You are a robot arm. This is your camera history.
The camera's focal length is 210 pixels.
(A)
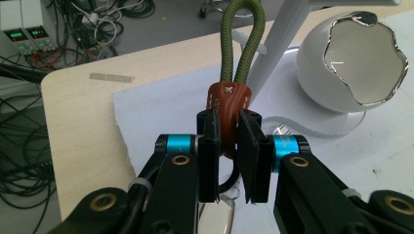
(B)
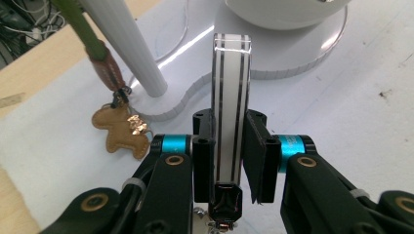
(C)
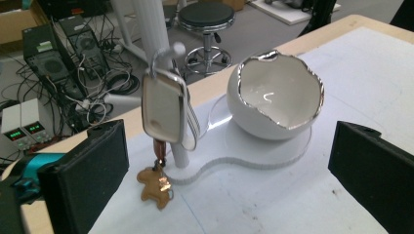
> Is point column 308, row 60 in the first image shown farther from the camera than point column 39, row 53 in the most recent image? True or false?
false
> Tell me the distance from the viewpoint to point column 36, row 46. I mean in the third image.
118.1 cm
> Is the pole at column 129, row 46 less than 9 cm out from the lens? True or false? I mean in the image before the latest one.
false
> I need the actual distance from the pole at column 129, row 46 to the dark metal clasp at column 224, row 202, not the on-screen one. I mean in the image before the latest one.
10.9 cm
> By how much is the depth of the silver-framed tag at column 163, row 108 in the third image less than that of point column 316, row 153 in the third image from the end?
11.0 cm
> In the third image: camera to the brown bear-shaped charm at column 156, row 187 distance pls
28.2 cm
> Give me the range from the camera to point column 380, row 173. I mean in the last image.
7.0 cm
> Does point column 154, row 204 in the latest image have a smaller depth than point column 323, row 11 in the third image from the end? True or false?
true
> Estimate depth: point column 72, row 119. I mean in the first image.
29.4 cm
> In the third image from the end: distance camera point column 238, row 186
26.2 cm
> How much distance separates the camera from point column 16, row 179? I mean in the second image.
19.4 cm
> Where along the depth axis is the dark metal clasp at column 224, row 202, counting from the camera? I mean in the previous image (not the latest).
10.1 cm
